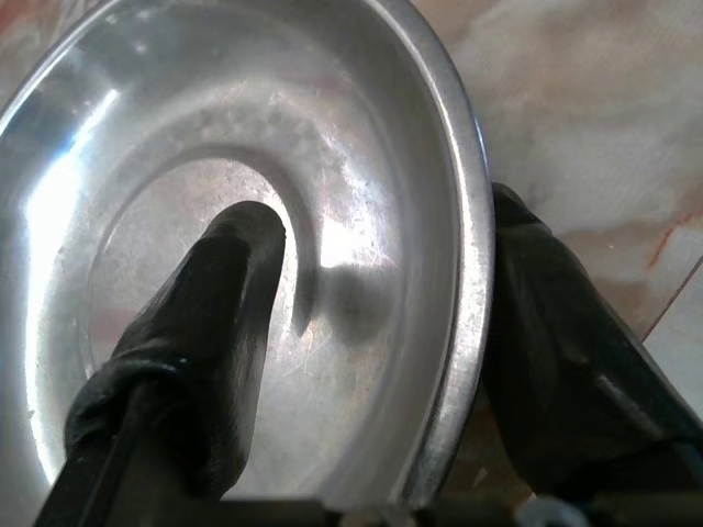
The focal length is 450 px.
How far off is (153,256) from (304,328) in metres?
0.066

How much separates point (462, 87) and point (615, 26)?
0.177 ft

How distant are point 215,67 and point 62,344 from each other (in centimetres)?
11.6

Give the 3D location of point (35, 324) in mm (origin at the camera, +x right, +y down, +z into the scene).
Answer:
(-122, 26, 168)

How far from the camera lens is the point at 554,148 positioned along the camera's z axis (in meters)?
0.103

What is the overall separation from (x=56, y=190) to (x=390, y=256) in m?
0.147

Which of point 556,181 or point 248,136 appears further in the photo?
point 248,136

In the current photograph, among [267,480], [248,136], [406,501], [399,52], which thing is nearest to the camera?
[406,501]

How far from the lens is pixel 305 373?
115mm

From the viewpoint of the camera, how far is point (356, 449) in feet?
0.332

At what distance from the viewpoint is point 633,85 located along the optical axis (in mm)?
99

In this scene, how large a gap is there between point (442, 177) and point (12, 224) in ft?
0.568

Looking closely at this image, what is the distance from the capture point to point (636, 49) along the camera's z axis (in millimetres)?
100

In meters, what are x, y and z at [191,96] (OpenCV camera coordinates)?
(-0.058, -0.058, 0.157)

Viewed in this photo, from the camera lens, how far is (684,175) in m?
0.091

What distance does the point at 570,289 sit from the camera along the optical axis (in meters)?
0.062

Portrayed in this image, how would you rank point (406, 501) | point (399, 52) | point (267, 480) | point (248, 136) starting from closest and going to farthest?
point (406, 501) → point (399, 52) → point (267, 480) → point (248, 136)

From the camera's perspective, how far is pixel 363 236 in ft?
0.377

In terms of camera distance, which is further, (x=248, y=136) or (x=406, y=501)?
(x=248, y=136)

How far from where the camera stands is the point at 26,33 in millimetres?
251

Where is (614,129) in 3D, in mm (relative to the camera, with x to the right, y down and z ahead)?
(59, -29, 98)

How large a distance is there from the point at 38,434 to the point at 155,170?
0.102 metres

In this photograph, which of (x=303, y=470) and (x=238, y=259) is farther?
(x=303, y=470)
